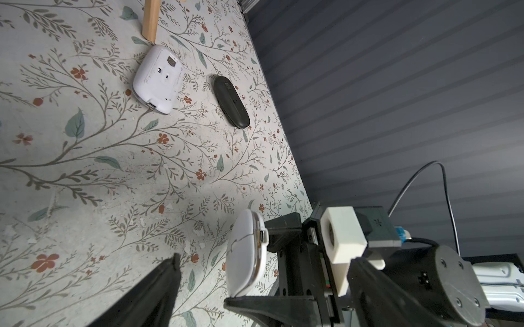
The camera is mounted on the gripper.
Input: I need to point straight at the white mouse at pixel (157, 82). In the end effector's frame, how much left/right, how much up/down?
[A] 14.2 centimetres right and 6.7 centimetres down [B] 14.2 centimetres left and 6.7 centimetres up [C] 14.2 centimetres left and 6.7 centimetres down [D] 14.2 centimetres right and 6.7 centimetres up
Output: [B] 14.2 centimetres left and 6.7 centimetres up
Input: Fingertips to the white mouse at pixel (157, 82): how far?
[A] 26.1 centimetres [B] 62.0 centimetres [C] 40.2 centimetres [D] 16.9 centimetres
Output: [A] 26.1 centimetres
